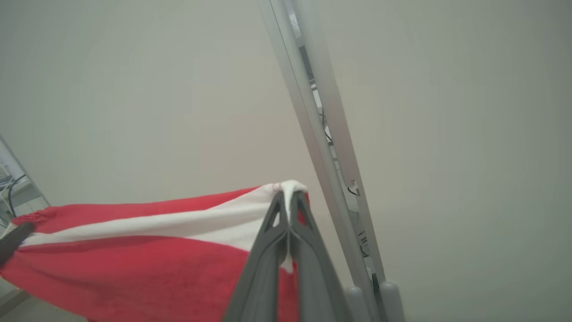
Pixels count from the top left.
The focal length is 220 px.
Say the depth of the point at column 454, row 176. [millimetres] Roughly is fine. 349 millimetres
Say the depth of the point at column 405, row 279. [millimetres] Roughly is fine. 447 millimetres
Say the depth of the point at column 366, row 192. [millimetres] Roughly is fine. 406 millimetres
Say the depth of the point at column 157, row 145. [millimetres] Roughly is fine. 493 millimetres
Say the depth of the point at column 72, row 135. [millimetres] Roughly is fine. 554 millimetres
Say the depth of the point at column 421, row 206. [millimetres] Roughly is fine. 383 millimetres
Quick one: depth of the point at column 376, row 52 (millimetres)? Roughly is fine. 320 millimetres
